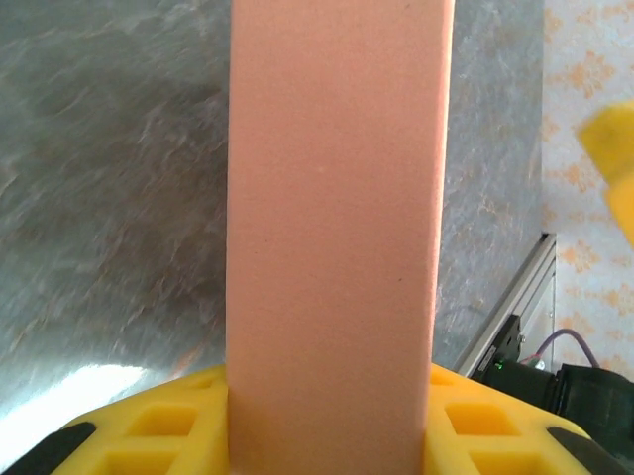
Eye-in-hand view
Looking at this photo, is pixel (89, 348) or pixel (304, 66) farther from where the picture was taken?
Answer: pixel (89, 348)
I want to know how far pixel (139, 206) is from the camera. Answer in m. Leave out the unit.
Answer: 0.143
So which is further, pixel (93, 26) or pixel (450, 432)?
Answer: pixel (93, 26)
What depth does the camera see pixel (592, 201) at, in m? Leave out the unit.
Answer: 0.560
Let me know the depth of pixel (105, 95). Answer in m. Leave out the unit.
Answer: 0.130
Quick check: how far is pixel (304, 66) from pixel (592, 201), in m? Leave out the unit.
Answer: 0.643
